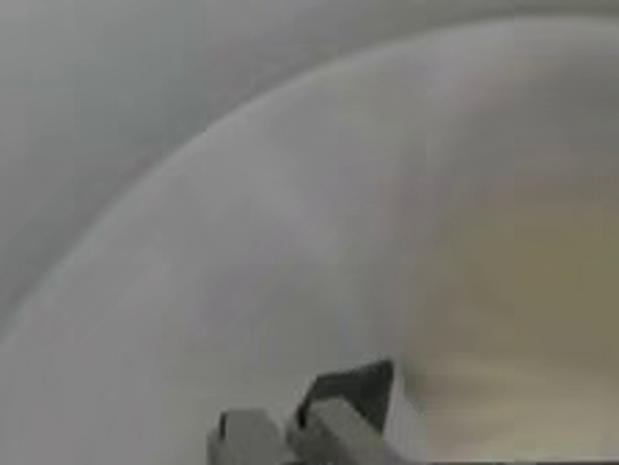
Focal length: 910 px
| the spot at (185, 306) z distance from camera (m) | 0.228 |
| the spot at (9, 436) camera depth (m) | 0.229 |
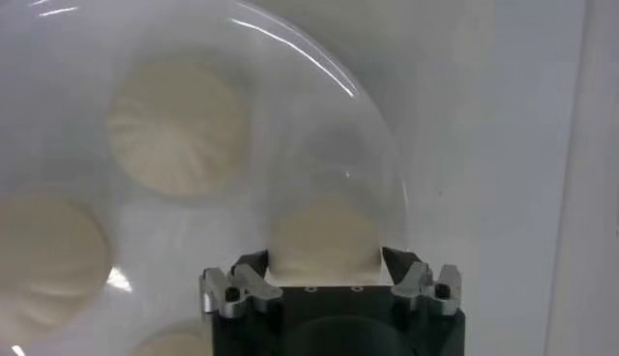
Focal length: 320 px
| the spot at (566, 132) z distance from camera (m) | 0.294 |
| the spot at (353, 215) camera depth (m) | 0.235 |
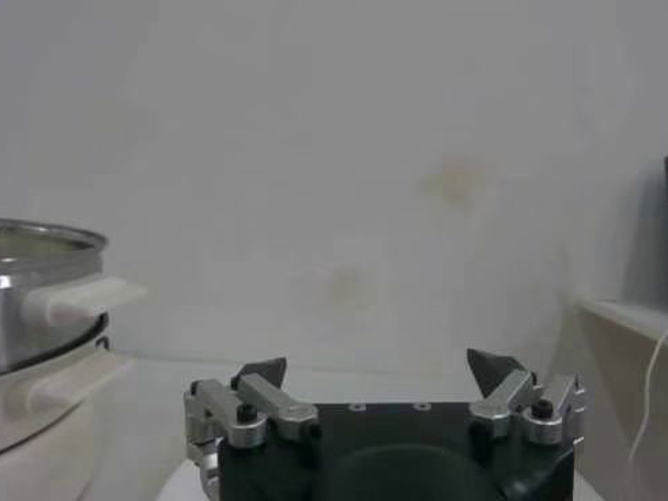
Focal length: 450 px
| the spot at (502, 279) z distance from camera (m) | 0.724 |
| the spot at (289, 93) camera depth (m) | 0.672 |
